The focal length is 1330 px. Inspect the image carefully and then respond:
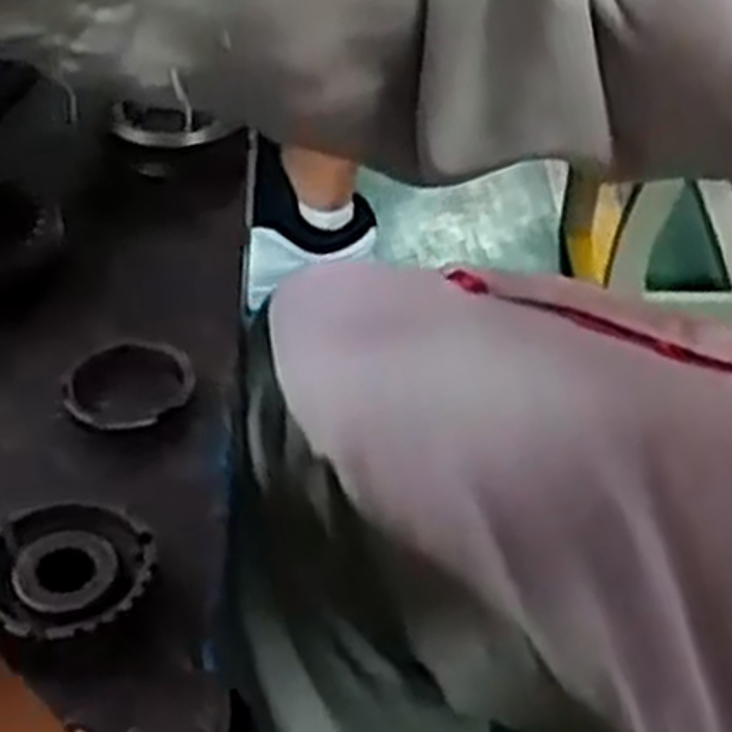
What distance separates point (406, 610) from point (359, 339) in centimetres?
11.5

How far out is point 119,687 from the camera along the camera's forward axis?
1.277 feet

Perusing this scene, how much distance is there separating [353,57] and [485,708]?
0.35 meters

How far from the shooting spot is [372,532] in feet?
1.76

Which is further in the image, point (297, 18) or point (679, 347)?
point (679, 347)

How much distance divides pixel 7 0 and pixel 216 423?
0.24 m

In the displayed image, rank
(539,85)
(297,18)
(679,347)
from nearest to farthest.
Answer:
(297,18)
(539,85)
(679,347)

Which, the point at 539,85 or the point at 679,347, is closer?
the point at 539,85

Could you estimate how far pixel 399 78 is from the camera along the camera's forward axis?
1.253 ft

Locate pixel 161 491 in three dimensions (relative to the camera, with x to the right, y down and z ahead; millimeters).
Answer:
(-72, 44, 463)

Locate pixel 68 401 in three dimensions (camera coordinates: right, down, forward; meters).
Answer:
(-0.110, 0.013, 0.486)

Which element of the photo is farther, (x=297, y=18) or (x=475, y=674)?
(x=475, y=674)

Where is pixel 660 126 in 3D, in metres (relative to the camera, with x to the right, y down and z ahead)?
(0.092, -0.075, 0.426)

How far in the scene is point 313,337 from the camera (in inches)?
20.99

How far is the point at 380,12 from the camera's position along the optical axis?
0.34 meters

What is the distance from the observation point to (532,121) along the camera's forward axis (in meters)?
0.38

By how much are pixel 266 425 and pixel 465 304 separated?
0.10 m

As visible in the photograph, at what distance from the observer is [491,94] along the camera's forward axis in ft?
1.22

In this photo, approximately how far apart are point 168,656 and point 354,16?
0.20 meters

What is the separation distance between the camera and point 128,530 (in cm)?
42.4

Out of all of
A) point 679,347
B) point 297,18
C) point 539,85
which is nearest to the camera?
point 297,18

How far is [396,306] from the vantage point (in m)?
0.55
